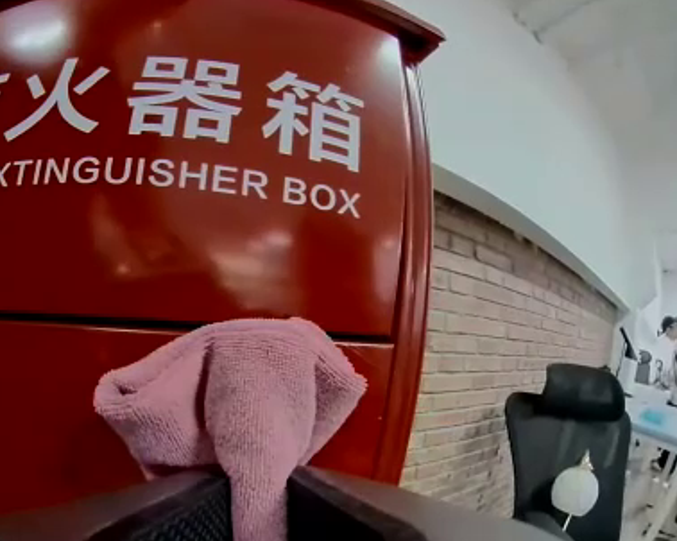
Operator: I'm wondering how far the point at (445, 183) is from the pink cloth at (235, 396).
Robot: It's about 29.5 in.
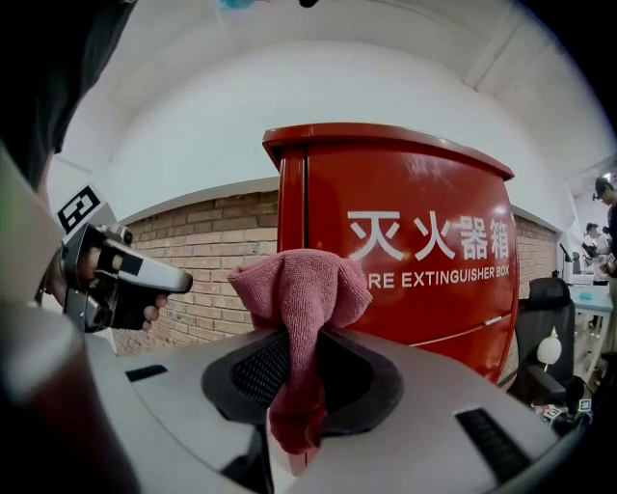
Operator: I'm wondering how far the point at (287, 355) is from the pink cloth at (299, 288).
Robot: It's about 2.0 in.
